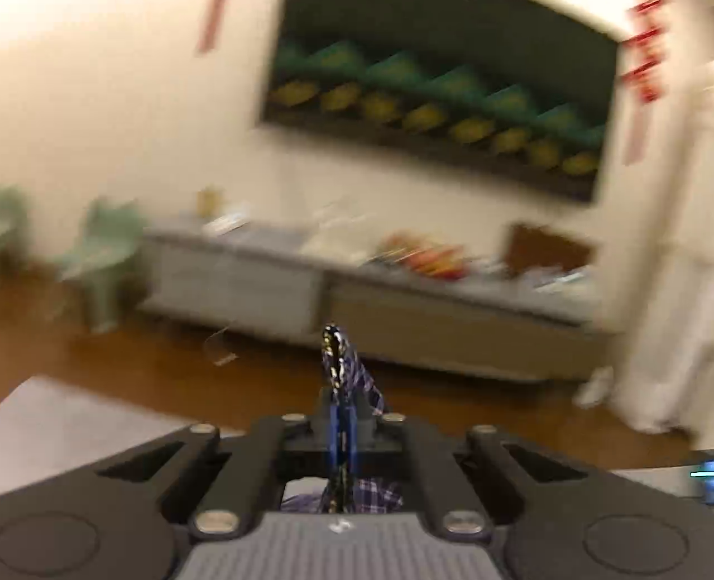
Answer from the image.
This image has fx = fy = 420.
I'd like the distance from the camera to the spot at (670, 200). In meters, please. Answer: About 1.57 meters.
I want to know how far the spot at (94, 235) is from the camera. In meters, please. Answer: About 1.51 meters.
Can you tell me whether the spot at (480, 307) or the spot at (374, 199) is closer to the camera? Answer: The spot at (480, 307).
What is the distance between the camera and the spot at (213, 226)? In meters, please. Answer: About 1.44 meters.
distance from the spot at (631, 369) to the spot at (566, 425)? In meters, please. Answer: About 0.44 meters.
